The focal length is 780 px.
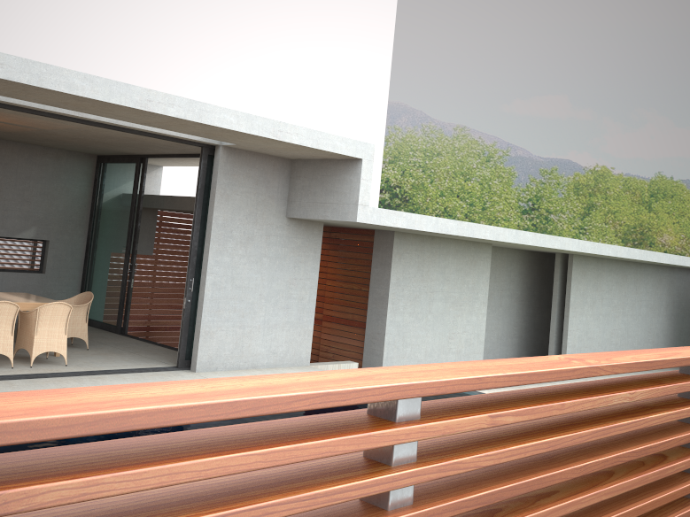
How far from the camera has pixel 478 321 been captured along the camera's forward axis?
16.6 meters

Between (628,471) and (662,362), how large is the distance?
0.35 m

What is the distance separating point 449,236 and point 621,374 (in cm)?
916

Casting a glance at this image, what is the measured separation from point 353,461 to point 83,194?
14.3m

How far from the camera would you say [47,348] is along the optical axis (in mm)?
10379

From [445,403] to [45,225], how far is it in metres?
13.9

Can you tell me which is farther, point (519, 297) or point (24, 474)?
point (519, 297)

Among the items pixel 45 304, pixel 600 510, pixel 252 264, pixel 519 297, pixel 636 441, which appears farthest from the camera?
pixel 519 297

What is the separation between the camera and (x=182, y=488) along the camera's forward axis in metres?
1.33

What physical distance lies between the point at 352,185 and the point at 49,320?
454 centimetres

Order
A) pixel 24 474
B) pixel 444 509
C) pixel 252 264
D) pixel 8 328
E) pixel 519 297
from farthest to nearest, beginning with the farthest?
pixel 519 297
pixel 252 264
pixel 8 328
pixel 444 509
pixel 24 474

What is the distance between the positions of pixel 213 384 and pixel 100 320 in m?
13.9

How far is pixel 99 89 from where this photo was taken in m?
8.11

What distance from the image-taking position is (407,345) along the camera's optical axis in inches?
586

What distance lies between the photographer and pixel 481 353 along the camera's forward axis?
16756 mm

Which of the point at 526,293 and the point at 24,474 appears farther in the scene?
the point at 526,293

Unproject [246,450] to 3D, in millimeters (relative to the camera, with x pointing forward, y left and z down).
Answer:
(1282, 157, 303)

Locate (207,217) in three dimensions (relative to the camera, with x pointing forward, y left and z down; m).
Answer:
(11.33, 2.00, -0.60)

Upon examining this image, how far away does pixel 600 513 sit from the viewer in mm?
2325

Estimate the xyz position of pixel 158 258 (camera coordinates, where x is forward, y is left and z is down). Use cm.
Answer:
(1683, 400, -1)

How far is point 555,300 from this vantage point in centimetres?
1980

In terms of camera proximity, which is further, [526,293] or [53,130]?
[526,293]

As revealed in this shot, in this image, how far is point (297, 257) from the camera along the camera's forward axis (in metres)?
12.6
